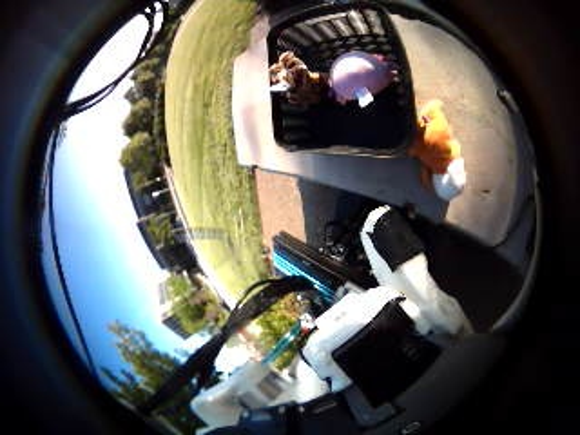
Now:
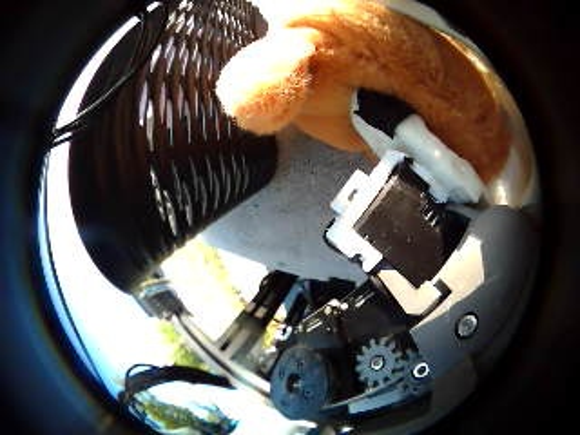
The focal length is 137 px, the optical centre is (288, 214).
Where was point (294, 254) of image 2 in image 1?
[391, 185]
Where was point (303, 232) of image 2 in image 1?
[401, 173]
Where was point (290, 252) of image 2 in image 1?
[390, 184]
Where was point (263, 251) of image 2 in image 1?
[372, 182]
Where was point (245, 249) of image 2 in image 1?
[357, 181]
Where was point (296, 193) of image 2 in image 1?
[404, 154]
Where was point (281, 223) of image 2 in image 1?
[392, 167]
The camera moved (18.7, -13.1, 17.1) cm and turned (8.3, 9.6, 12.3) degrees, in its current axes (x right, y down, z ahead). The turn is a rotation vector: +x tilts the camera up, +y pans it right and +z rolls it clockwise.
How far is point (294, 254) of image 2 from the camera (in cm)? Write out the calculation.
Same point in image 1: (391, 185)
Lens distortion: too large to triangulate
Depth ≈ 18.0 cm
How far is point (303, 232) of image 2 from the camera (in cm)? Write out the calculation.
Same point in image 1: (401, 173)
Lens distortion: too large to triangulate
Depth ≈ 15.6 cm
